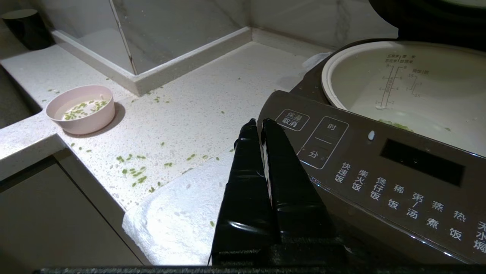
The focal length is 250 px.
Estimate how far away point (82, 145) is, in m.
0.457
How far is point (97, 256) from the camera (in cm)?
74.5
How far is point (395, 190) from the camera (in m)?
0.139
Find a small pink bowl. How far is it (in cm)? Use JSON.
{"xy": [88, 124], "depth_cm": 45.7}
